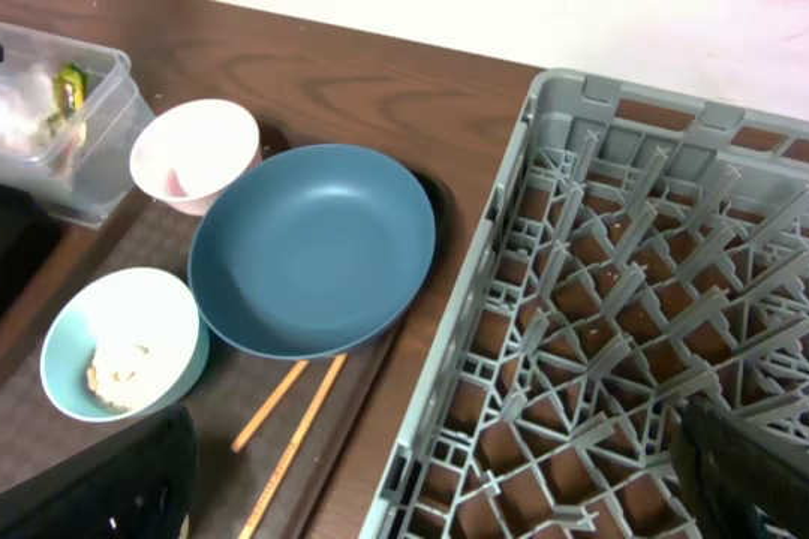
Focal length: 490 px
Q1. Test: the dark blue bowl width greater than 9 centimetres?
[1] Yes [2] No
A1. [1] Yes

